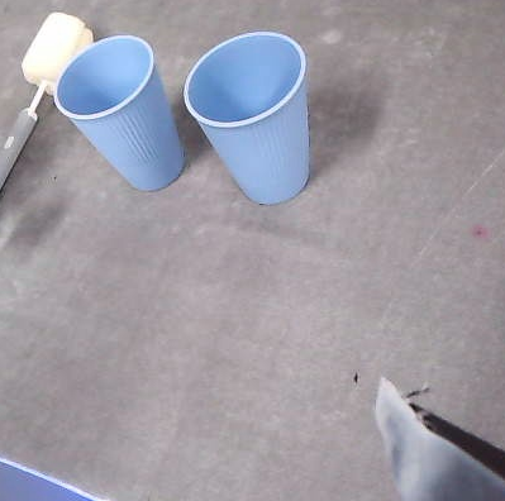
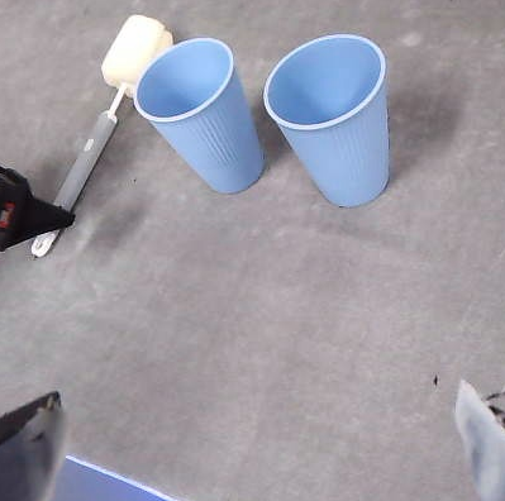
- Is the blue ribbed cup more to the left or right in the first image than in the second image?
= left
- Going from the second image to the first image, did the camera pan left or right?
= right
